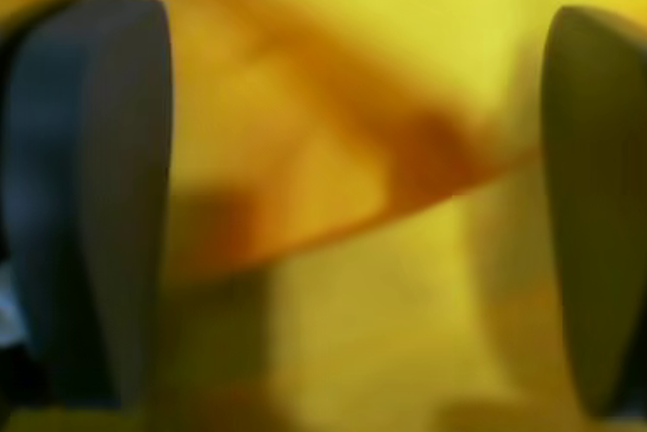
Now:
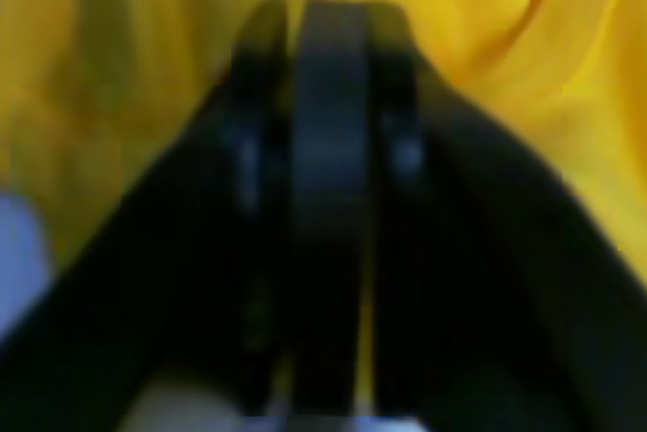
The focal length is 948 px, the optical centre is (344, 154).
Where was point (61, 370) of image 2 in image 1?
on the gripper
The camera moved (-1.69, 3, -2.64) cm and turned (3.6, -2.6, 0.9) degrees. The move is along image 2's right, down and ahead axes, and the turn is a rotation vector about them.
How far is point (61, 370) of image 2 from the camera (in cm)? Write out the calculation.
Match in image 1: it moves with the camera, so can't triangulate
Estimated depth ≈ 6.8 cm
